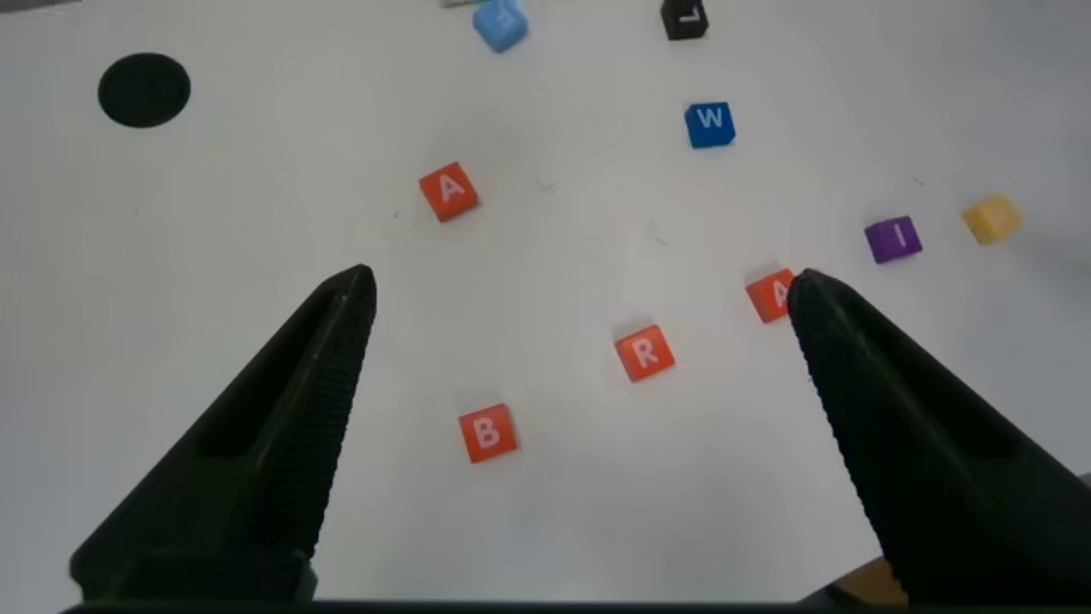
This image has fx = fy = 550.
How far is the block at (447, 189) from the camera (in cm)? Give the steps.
Real size: about 3.2 cm
Endpoints: (438, 171), (460, 212)
Size in the image = sqrt((460 - 438)^2 + (212 - 171)^2) = 47 px
Depth = focal length * real size / size in the image = 550 * 3.2 / 47 = 37.4 cm
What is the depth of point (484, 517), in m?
0.343
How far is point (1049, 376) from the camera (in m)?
0.417
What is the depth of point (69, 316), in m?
0.340
